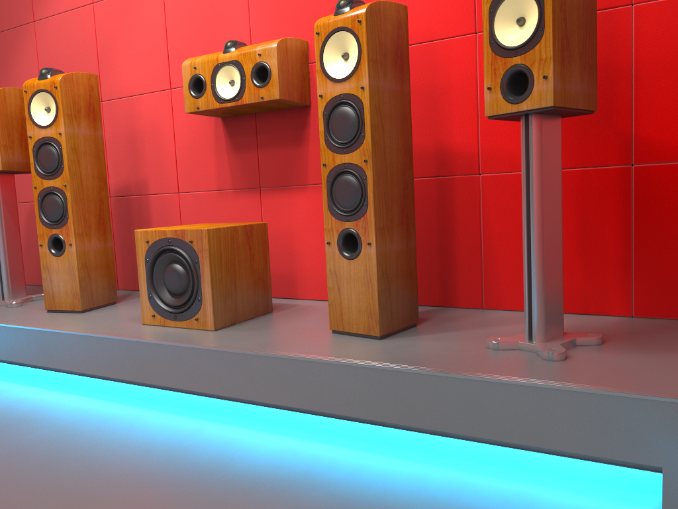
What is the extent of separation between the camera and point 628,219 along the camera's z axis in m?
1.92

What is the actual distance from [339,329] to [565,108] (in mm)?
936

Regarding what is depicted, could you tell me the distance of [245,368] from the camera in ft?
5.79

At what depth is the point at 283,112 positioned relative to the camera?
8.32 feet

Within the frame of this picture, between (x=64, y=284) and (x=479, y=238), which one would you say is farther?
(x=64, y=284)

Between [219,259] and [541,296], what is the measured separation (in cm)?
109

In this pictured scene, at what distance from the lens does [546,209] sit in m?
1.58

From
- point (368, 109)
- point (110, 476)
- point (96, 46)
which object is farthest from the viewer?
point (96, 46)

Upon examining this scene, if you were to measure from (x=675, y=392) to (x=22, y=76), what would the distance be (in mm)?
3580

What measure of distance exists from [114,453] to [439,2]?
1.86m

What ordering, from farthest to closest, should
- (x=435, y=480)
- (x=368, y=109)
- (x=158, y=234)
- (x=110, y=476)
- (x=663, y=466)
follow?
(x=158, y=234)
(x=368, y=109)
(x=110, y=476)
(x=435, y=480)
(x=663, y=466)

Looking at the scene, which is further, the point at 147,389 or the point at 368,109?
the point at 147,389

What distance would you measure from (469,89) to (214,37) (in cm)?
123

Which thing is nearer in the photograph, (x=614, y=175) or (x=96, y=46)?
(x=614, y=175)

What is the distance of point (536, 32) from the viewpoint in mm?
1464

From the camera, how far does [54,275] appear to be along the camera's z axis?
2553mm

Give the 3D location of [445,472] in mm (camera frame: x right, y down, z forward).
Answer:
(266, 543, 1467)

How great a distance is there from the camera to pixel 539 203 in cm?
157

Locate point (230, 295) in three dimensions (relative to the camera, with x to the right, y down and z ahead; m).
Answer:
(-0.39, 0.15, 2.13)

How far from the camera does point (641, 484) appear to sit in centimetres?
136

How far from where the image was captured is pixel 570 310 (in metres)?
2.04

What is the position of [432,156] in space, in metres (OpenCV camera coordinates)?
(0.36, -0.37, 2.23)

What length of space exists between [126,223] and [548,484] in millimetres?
2455
